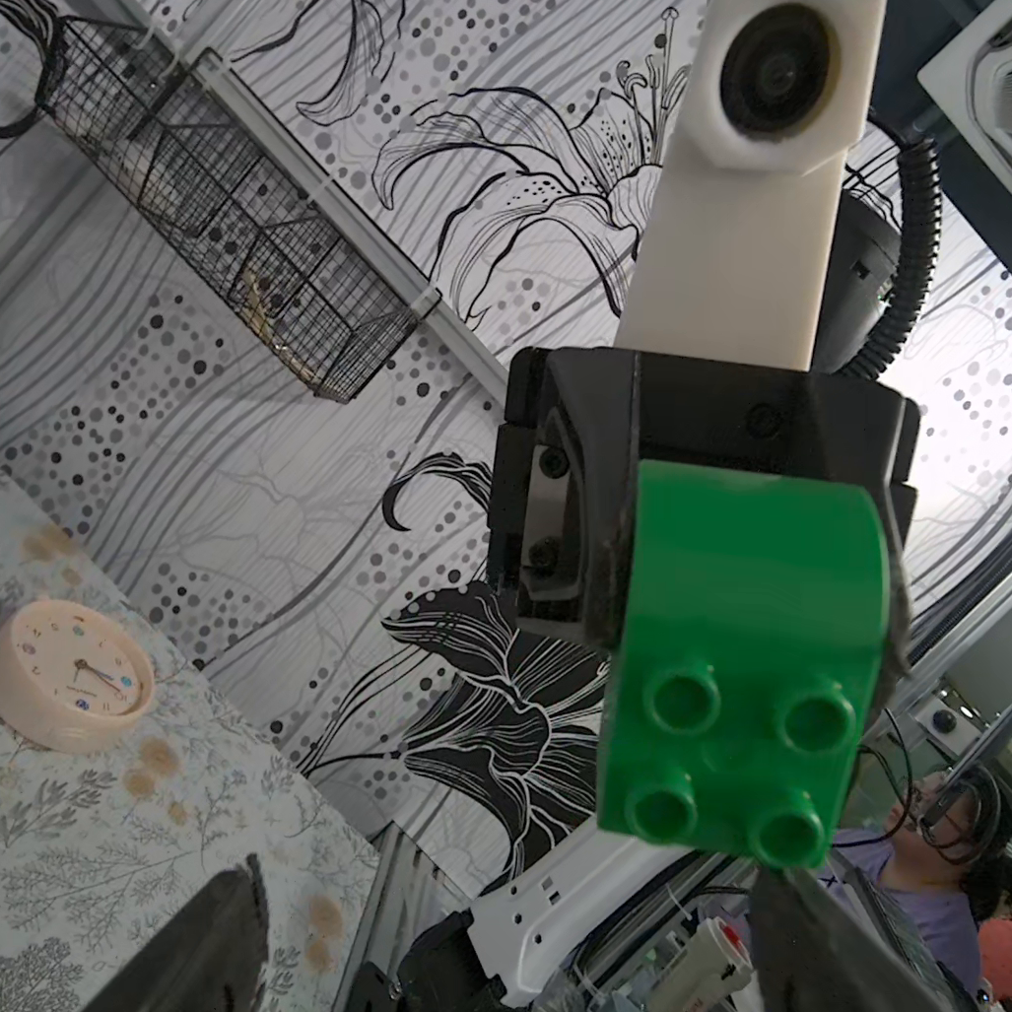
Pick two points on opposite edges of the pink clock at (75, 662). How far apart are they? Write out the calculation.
True span: about 13.0 cm
Edges: (31, 741), (103, 615)
Span in the image = sqrt((103 - 31)^2 + (741 - 615)^2) = 145 px
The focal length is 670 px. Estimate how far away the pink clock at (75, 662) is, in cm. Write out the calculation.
Depth = focal length * true span / span in the image = 670 * 13.0 / 145 = 60.1 cm
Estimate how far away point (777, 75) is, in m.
0.145
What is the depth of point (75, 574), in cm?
71.8
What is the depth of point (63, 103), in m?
0.674
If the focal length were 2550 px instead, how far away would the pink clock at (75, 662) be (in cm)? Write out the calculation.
Depth = focal length * true span / span in the image = 2550 * 13.0 / 145 = 228.6 cm
